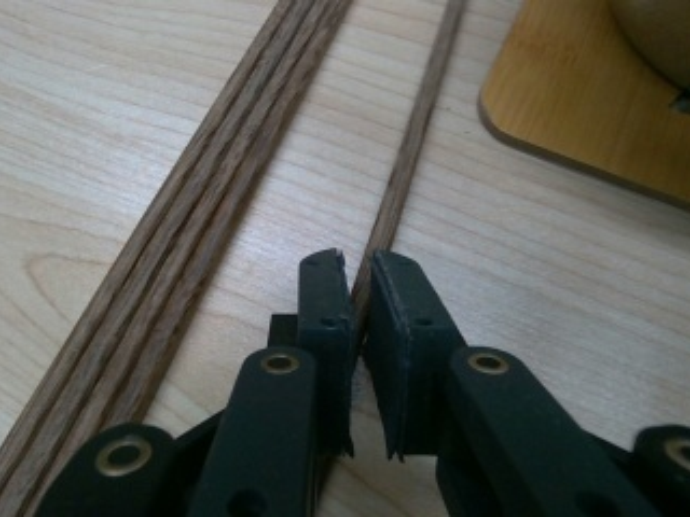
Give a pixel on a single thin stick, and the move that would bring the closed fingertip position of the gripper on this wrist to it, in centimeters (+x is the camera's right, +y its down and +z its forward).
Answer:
[408,151], offset (1.6, -3.5, 1.6)

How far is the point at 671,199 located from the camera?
4.80 inches

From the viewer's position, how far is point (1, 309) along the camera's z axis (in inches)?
4.59

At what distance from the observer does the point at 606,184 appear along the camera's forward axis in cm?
12.6

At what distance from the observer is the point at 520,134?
12.7cm

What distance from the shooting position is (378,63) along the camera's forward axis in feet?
0.454

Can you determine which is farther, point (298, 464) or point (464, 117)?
point (464, 117)

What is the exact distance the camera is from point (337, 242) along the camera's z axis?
0.399ft

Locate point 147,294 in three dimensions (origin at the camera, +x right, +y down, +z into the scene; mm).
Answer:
(-49, 9, 113)

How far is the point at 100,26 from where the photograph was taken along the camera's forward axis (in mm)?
144

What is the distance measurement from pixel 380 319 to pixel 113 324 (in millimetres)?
68

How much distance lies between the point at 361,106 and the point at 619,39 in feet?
0.242

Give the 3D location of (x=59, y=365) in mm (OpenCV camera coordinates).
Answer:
(-70, 26, 109)

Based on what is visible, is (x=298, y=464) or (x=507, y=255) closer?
(x=298, y=464)

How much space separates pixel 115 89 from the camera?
5.39 inches

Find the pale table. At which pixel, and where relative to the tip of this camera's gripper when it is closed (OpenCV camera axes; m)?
(20, 162), offset (-0.096, -0.035, 0.017)

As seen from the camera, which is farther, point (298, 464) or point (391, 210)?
point (391, 210)

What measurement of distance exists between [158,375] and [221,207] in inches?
1.75

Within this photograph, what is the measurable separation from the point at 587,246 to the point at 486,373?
0.228ft
